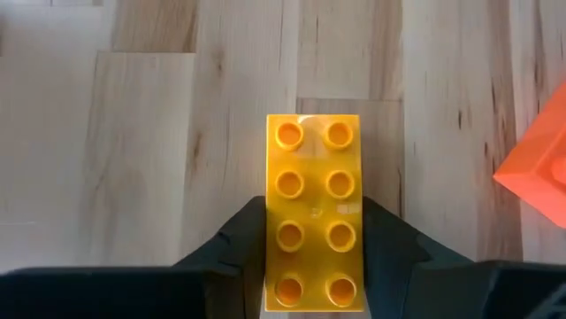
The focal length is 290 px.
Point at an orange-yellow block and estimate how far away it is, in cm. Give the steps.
Location: (313, 193)
Opposite edges: (267, 213), (361, 213)
Size in pixels = 361 − 267 = 94 px
Physical size ≈ 2.9 cm
Distance from the camera = focal length × physical size ÷ size in pixels = 290 × 2.9 ÷ 94 = 8.9 cm
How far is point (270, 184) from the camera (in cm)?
8.8
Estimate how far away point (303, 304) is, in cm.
8.3
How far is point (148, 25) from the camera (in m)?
0.115
